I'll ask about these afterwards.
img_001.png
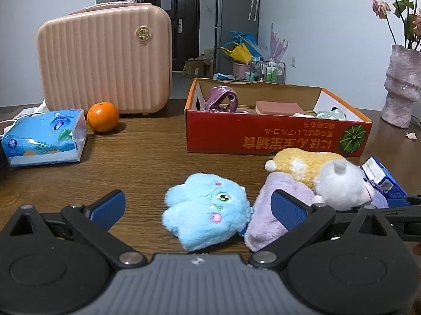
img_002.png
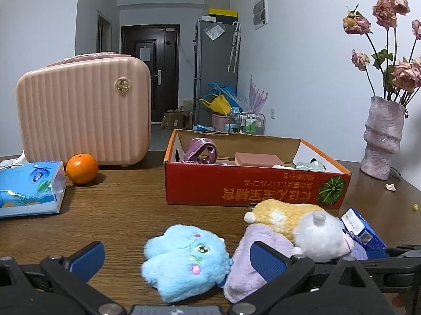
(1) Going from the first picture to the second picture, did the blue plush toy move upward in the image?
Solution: no
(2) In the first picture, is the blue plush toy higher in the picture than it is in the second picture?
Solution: yes
